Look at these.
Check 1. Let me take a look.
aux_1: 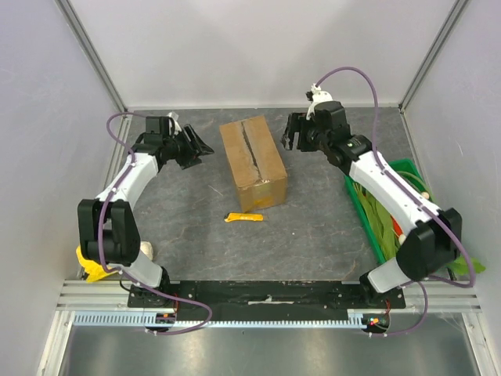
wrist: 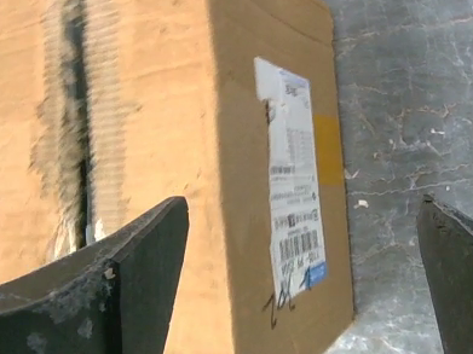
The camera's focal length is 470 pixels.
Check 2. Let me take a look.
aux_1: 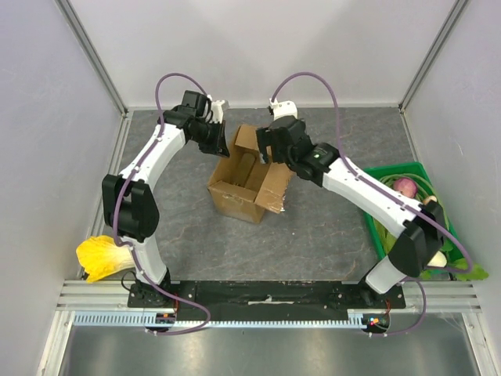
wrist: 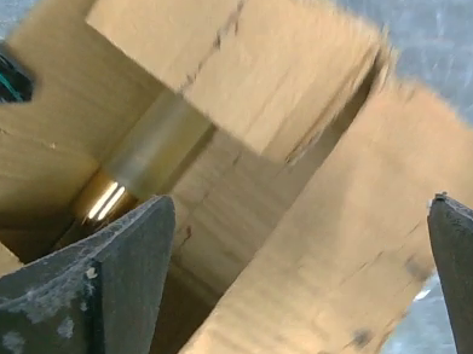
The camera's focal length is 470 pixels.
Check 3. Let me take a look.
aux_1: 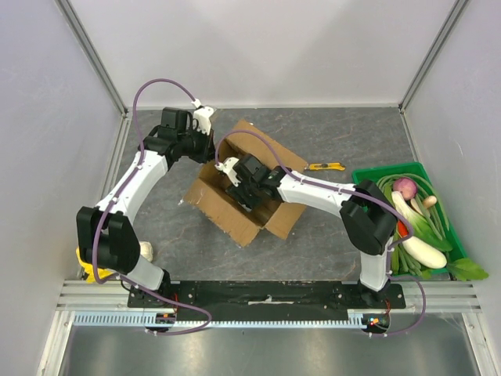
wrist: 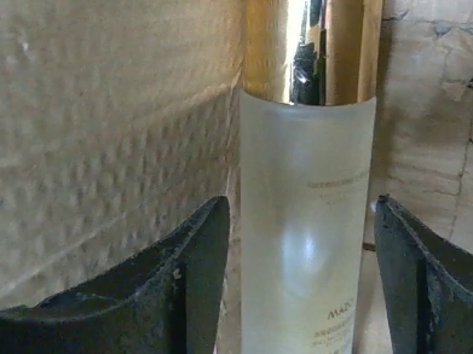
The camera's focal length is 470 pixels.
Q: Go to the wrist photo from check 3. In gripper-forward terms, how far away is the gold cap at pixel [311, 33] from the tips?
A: About 0.036 metres.
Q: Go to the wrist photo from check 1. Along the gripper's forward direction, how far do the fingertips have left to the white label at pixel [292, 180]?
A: About 0.075 metres.
